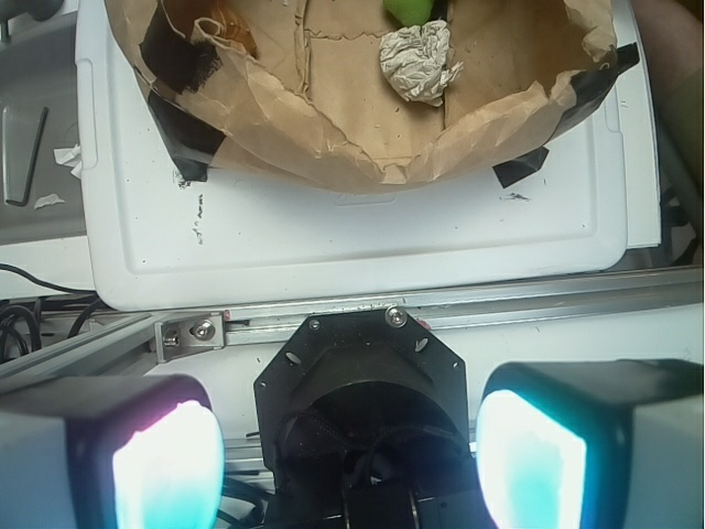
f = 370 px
The image puts the point at column 534, row 305 at a depth of 275 mm.
The point at column 192, row 215 appears at a camera distance of 274 mm.
Relative to the camera, the point at column 503, row 348 sits at a depth of 274 mm.
